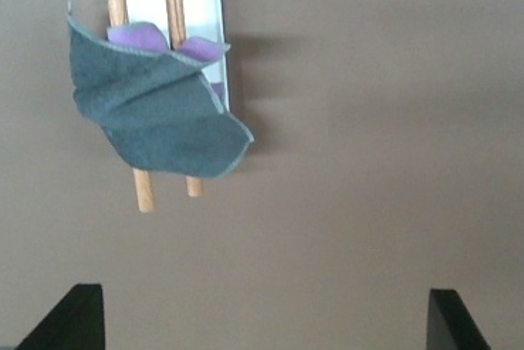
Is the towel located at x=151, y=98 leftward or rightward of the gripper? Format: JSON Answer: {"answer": "left"}
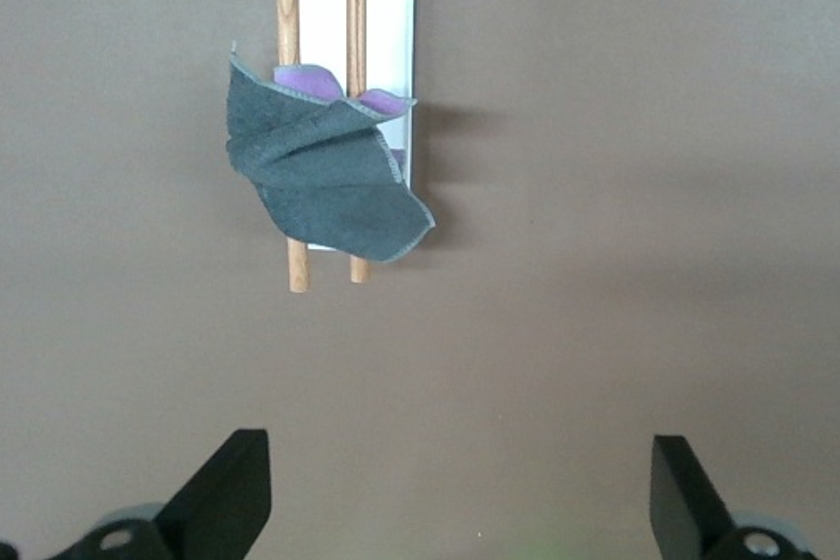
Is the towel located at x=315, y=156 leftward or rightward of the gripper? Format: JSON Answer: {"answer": "left"}
